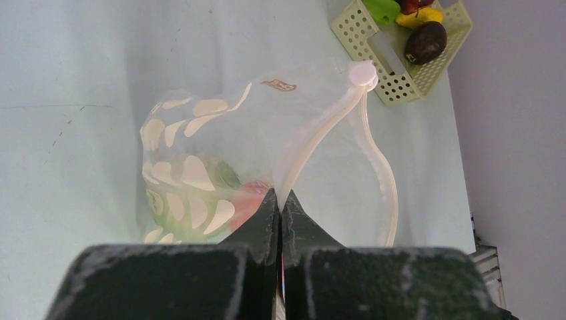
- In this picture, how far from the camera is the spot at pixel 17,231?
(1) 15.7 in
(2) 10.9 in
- 2
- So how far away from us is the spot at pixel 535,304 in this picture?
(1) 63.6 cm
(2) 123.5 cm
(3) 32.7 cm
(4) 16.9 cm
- 1
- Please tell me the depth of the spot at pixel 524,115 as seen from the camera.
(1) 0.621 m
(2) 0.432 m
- 1
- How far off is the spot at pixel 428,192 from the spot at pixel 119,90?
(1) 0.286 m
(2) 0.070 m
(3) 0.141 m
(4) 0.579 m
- 4
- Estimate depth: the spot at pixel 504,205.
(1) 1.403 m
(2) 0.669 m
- 2
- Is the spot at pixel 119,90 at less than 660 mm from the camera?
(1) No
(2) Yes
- 2
